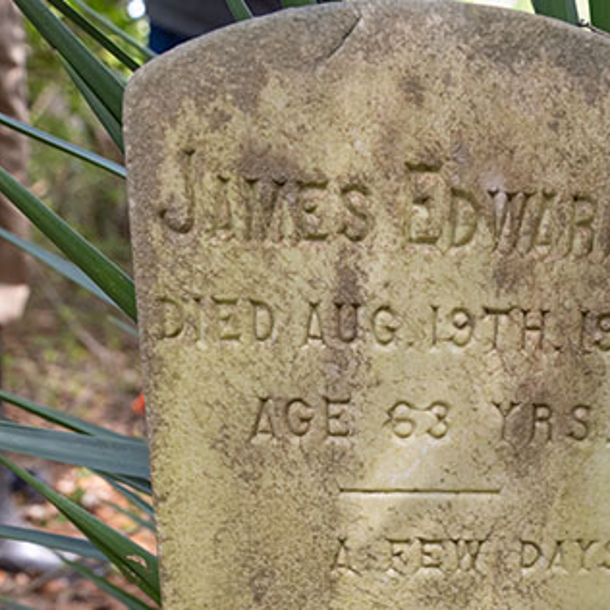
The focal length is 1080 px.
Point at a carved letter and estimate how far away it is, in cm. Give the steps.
Pixel: (425, 203)
Edges: (423, 242), (427, 165)
Size in pixels = √((427 − 423)² + (242 − 165)²) = 77 px
True size ≈ 4.5 cm
Depth = focal length × true size ÷ size in pixels = 1080 × 4.5 ÷ 77 = 63.1 cm
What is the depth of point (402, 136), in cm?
61.6
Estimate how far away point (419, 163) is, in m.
0.620
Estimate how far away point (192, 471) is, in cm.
66.2
